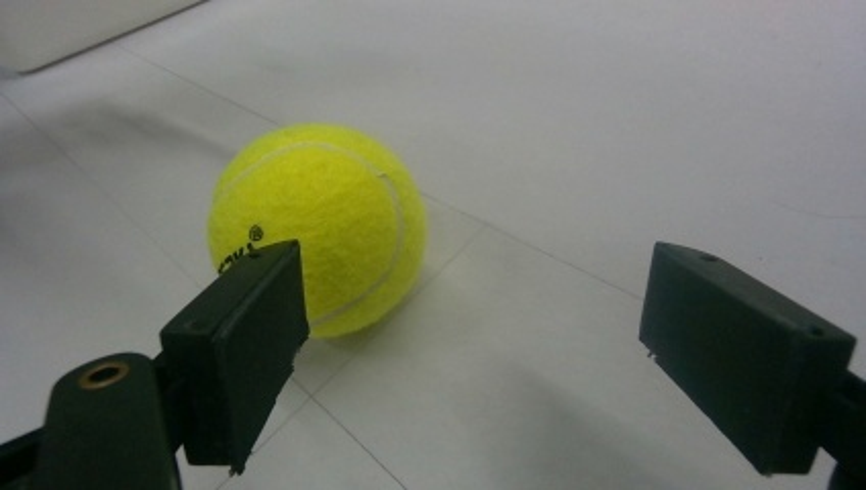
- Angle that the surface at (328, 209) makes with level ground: 42°
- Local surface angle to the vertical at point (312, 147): 78°
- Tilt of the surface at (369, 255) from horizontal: 71°
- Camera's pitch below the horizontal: 47°
